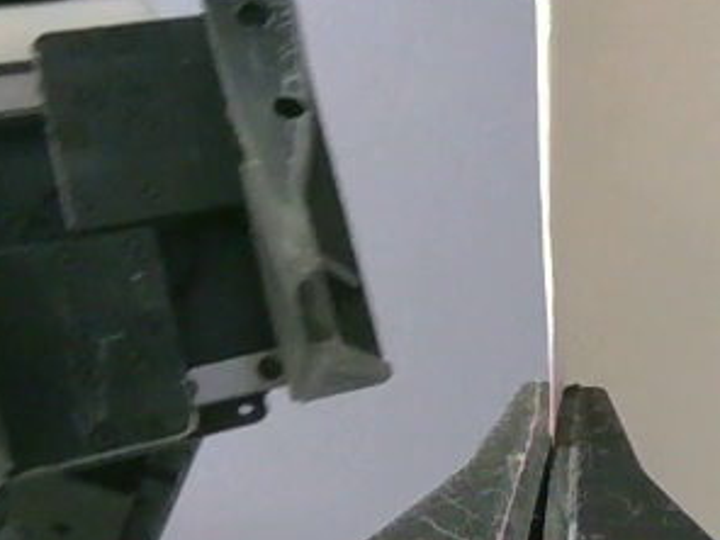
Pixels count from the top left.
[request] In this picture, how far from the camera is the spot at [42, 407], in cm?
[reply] 24.5
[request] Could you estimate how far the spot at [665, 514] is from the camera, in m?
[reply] 0.091
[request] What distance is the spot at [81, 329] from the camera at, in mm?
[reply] 248
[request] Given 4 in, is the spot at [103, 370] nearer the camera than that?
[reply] No.
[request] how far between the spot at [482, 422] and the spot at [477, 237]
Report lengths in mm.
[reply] 141
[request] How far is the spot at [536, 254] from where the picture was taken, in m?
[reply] 0.761
